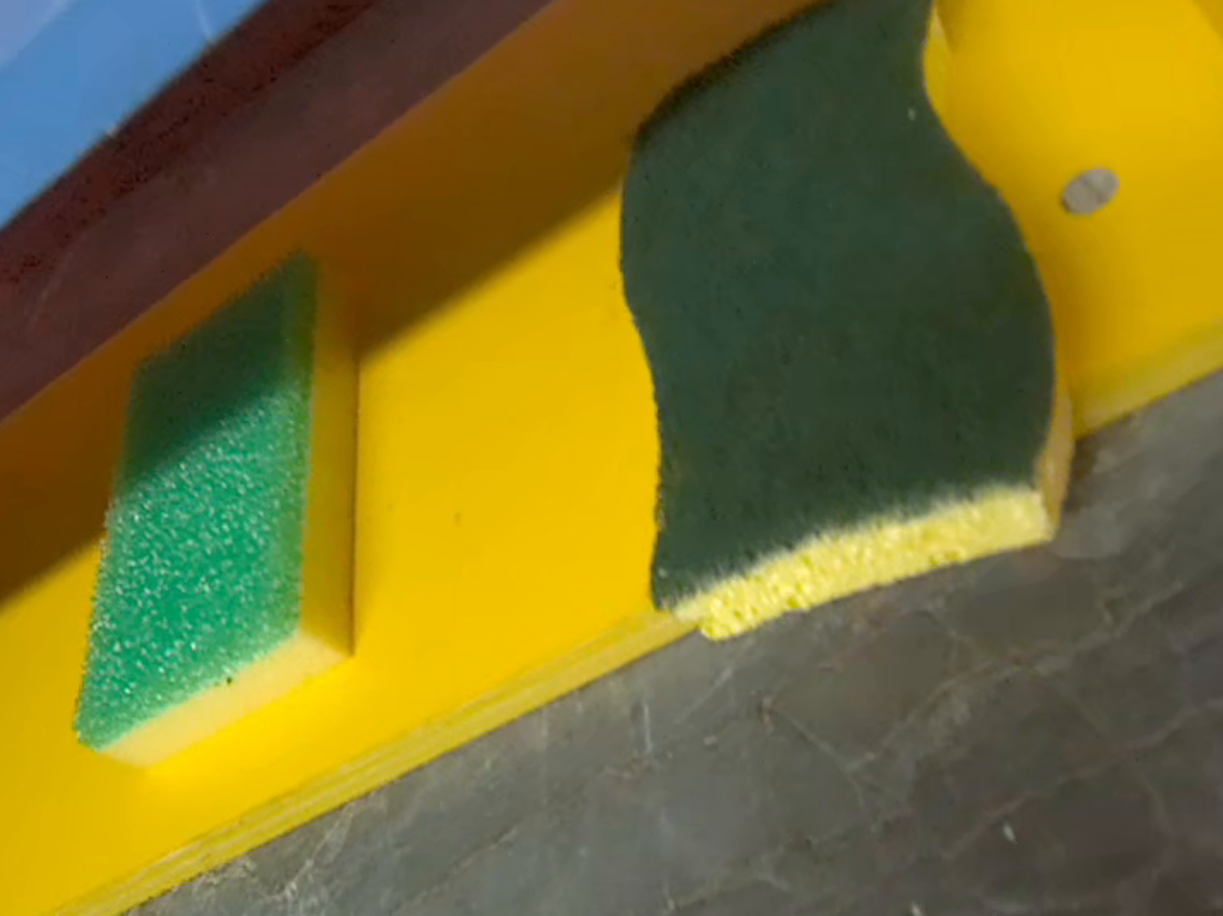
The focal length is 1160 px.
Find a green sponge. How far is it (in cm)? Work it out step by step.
Location: (836, 291)
Edge pixels: (647, 357), (1023, 244)
Span in pixels = √((1023 - 647)² + (357 - 244)²) = 393 px
Physical span ≈ 6.7 cm
Distance = focal length × physical span / span in pixels = 1160 × 6.7 / 393 = 19.8 cm
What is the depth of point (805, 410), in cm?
19.2
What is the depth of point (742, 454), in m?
0.194
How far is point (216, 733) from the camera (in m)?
0.275
